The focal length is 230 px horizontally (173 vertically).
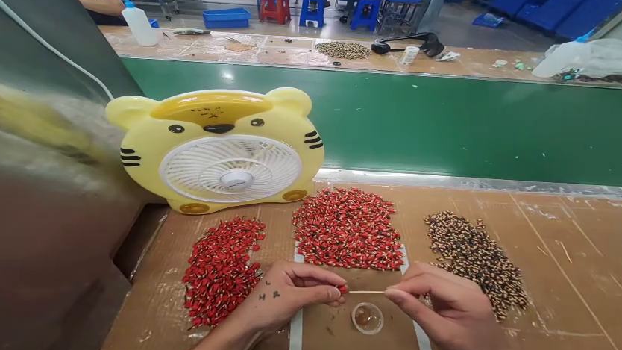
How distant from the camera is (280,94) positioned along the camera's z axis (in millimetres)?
235

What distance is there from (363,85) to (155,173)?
153.7 cm

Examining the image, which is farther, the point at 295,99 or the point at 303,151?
the point at 303,151

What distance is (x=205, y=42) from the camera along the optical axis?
90.5cm

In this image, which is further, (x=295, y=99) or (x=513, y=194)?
(x=513, y=194)

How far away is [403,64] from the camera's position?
2.866 ft

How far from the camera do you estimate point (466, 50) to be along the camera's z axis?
1050 mm

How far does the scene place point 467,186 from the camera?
1.717ft

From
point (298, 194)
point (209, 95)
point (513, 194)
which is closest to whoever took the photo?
point (209, 95)

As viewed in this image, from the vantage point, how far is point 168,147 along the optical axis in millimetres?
248

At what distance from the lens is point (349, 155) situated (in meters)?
1.984

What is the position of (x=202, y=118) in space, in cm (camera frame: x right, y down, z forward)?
(-10.8, -7.4, 22.0)

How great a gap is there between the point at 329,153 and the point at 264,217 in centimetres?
173.2

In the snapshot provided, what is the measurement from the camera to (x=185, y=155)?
31.6 cm

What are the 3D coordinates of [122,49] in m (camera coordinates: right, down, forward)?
(-0.729, -0.639, 0.800)

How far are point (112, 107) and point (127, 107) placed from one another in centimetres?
1.5

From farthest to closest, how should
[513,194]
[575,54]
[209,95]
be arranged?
[575,54] → [513,194] → [209,95]

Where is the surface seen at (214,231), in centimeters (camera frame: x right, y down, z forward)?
(-16.3, 12.3, 40.4)

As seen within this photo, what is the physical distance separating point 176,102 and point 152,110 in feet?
0.081

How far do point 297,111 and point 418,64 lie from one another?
3.062ft

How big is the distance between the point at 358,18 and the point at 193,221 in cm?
399.7

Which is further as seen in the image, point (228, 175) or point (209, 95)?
point (228, 175)

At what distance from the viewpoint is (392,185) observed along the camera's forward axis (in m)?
0.503
